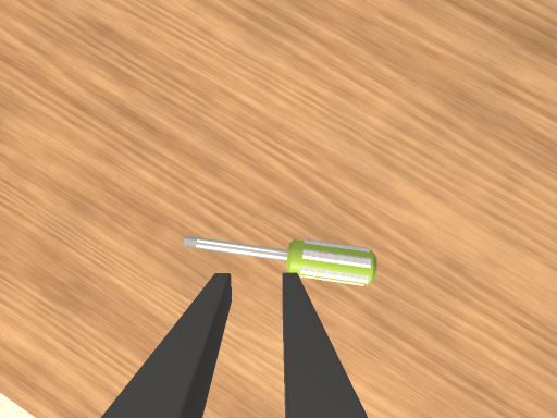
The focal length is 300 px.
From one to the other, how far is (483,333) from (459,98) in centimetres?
17.0

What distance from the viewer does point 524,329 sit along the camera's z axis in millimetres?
215

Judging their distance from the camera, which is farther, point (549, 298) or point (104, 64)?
point (104, 64)

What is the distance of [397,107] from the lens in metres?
0.224

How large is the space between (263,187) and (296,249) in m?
0.056

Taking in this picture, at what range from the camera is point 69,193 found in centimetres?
24.0

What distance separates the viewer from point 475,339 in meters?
0.217

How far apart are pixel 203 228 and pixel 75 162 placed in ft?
0.380

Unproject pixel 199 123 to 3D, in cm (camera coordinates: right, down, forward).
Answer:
(-6.1, -6.6, 23.4)

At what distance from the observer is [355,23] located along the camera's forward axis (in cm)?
22.7

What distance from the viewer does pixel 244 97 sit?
232 millimetres

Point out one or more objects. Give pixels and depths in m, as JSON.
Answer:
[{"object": "screwdriver", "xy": [306, 258], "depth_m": 0.202}]

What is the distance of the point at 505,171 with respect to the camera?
21.8cm

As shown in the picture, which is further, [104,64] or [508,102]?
[104,64]

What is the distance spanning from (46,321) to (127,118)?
173mm

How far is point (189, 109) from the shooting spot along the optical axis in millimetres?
235

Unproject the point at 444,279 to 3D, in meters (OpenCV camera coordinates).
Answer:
(0.120, 0.051, 0.219)
